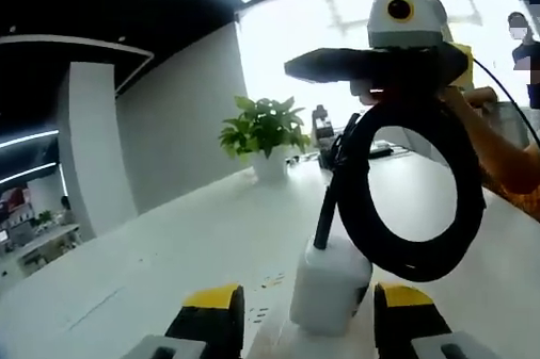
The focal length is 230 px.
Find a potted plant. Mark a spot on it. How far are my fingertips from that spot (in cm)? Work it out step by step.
Where the fingertips would meet: pixel (299, 271), depth ≈ 12.4 cm
Potted plant: pixel (267, 127), depth ≈ 83.3 cm
Ahead = object depth - fingertip depth = 83.3 - 12.4 = 70.9 cm
Right of the fingertips ≈ -13.6 cm
Down from the fingertips ≈ -26.6 cm
Straight-line distance = √(ahead² + right² + down²) = √(70.9² + (-13.6)² + (-26.6)²) = 76.9 cm
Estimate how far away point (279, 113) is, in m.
0.87
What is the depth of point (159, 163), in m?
2.68
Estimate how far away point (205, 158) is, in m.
2.53
